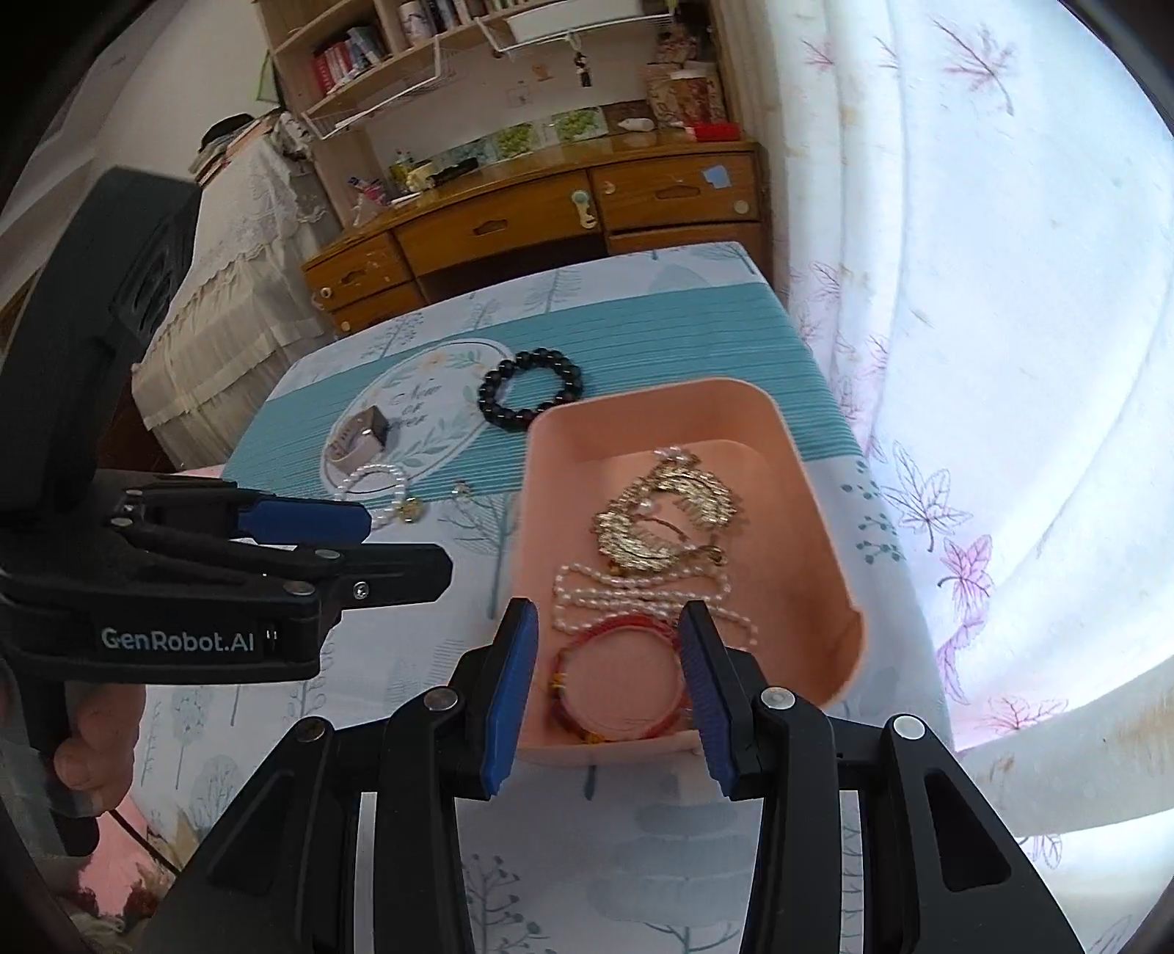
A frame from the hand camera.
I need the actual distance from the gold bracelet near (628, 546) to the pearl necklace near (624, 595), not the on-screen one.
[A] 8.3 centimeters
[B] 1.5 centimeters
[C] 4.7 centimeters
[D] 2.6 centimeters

[D] 2.6 centimeters

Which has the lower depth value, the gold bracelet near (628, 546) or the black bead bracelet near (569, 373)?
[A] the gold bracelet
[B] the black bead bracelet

[A] the gold bracelet

